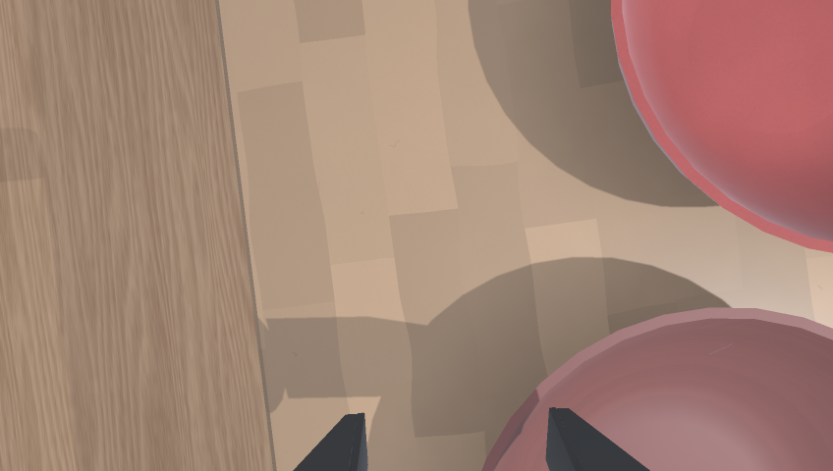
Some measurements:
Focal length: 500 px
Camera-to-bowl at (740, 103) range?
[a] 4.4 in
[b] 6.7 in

b

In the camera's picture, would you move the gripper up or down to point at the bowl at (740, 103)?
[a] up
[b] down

a

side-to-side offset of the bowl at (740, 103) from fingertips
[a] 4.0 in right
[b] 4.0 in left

a

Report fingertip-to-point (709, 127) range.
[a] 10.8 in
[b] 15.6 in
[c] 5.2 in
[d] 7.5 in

c

